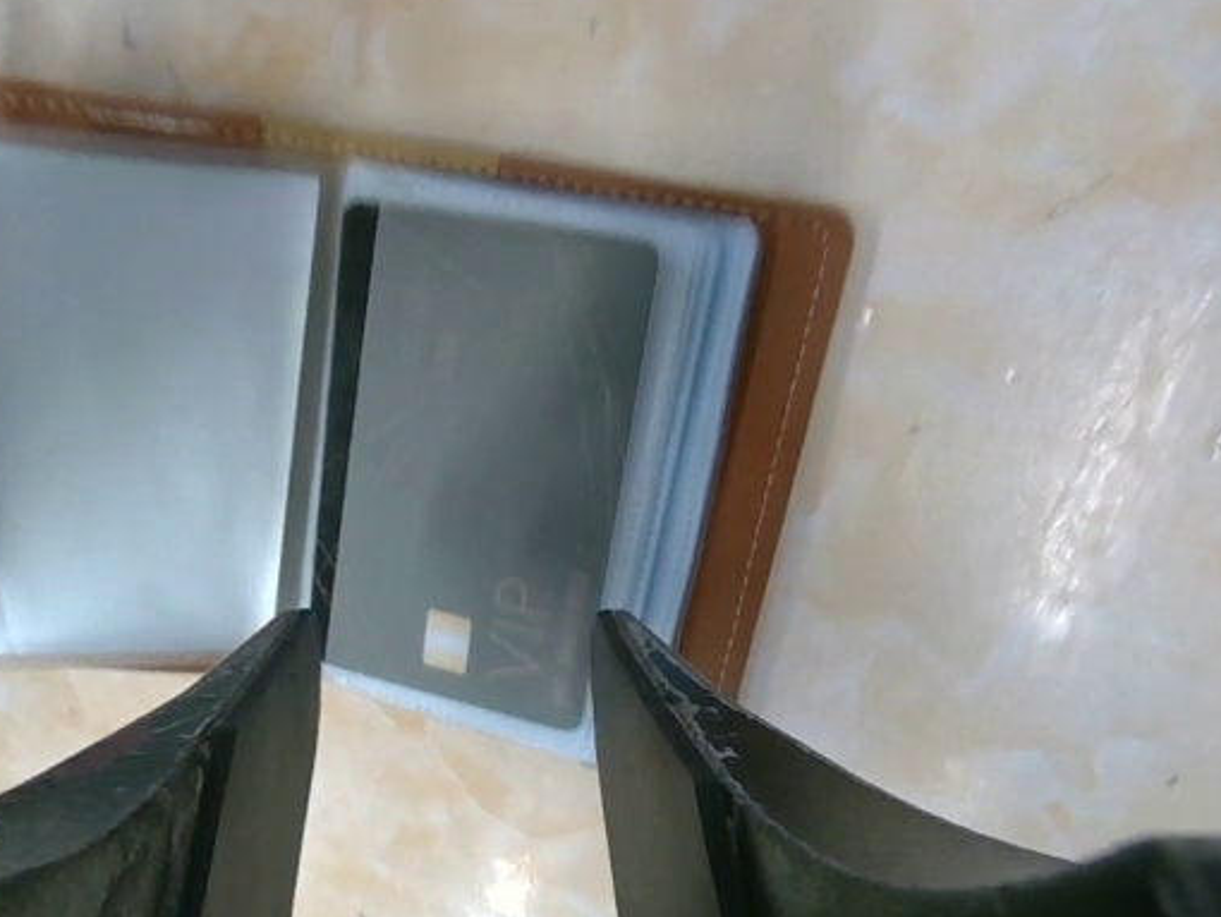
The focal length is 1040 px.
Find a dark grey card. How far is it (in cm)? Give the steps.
Position in the image: (506, 326)
Opposite edges: (427, 691), (505, 223)
Size in pixels = sqrt((505 - 427)^2 + (691 - 223)^2) = 474 px
Physical size ≈ 8.5 cm
Distance = focal length * physical size / size in pixels = 1040 * 8.5 / 474 = 18.6 cm
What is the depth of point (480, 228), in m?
0.169
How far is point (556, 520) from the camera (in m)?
0.176
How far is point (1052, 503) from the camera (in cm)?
16.0
